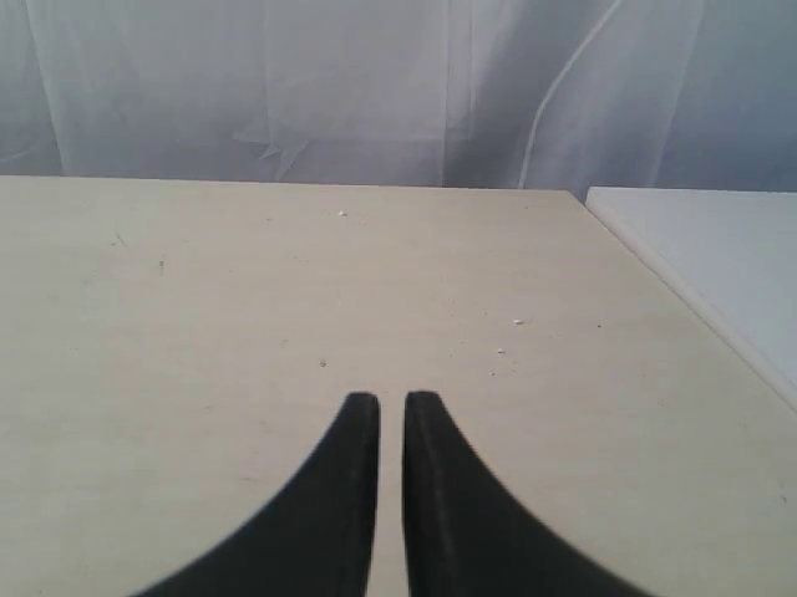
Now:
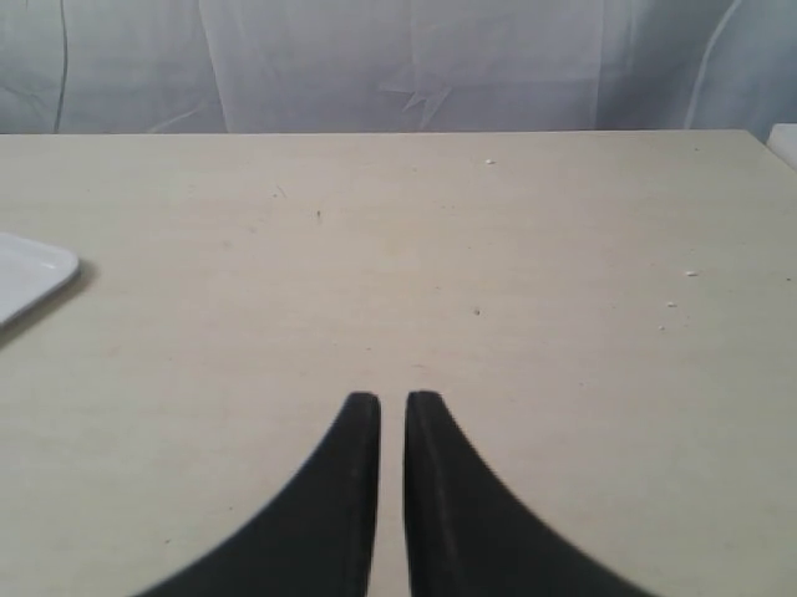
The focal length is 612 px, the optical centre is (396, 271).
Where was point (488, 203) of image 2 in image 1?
[341, 254]
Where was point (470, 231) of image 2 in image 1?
[322, 282]
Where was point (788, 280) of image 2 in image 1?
[603, 325]
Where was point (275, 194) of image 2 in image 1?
[115, 243]
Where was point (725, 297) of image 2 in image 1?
[551, 342]
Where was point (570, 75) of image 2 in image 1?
[419, 135]
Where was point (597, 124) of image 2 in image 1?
[444, 182]
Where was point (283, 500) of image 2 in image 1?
on the gripper
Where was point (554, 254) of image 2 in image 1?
[402, 304]
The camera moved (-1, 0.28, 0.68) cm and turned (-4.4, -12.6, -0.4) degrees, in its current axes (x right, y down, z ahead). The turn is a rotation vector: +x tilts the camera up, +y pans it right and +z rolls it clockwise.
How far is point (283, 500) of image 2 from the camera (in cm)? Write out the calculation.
In image 1: it moves with the camera, so can't triangulate
Depth ~ 7.9 cm
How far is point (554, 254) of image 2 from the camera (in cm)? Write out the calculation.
In image 1: (402, 304)
Lens distortion: small
Without the rotation = (402, 304) rotated by (4.4, 12.6, 0.4) degrees = (539, 258)
Parallax in x = 539 - 554 = -15 px
Pixels from centre = 539 - 396 = 143 px
Depth = (focal length * move right - pixels from centre * move ahead) / parallax = (612 * (-1) - 143 * 0.68) / (-15) = (-612 - 97.24) / (-15) = -709.24 / (-15) = 47.3 cm
